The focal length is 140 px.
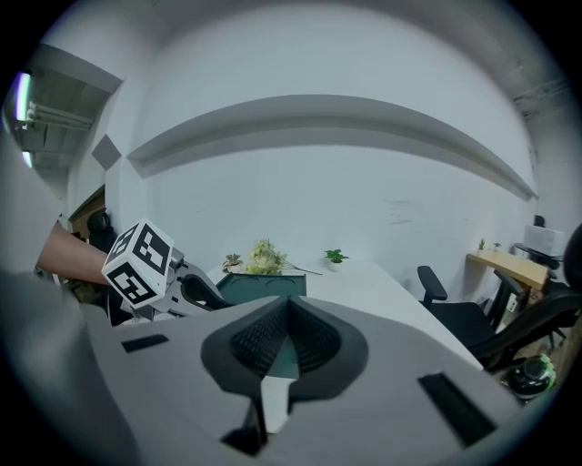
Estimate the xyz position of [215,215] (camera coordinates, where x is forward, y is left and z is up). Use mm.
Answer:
(668, 407, 87)

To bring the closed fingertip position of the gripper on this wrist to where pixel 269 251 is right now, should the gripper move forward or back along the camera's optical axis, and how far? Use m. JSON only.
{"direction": "forward", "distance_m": 0.460}

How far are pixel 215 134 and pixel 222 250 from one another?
0.64m

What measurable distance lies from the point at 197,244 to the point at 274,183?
0.56 m

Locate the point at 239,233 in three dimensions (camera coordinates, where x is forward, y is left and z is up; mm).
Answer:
(670, 267, -9)

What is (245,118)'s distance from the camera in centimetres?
53.3

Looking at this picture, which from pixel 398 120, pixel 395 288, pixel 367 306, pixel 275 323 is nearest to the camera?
pixel 275 323

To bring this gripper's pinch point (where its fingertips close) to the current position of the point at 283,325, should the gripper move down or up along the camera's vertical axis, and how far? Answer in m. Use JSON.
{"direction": "down", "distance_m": 0.019}

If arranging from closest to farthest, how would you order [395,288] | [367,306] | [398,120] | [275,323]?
1. [275,323]
2. [367,306]
3. [395,288]
4. [398,120]

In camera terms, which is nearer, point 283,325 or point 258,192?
point 283,325

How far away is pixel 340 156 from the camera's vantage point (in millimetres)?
570

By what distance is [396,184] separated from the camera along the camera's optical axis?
0.56 metres

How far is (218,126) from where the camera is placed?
56.2 cm

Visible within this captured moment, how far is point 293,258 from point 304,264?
0.202ft

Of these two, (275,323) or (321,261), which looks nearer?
(275,323)

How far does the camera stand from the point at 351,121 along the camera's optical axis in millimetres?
532

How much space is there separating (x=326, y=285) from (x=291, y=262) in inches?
9.64

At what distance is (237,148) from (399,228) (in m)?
0.91

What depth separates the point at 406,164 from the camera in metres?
0.54

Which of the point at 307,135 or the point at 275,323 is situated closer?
the point at 275,323

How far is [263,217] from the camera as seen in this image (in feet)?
2.12

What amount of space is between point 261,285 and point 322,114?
0.75 meters

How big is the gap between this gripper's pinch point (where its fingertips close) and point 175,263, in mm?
166

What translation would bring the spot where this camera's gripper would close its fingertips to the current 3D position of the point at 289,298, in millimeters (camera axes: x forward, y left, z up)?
(-6, -5, 1)

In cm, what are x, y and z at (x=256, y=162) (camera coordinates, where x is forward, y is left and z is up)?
(60.7, 16.9, 33.2)

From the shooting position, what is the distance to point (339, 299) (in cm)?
37.4

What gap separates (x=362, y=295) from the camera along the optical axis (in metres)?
0.38
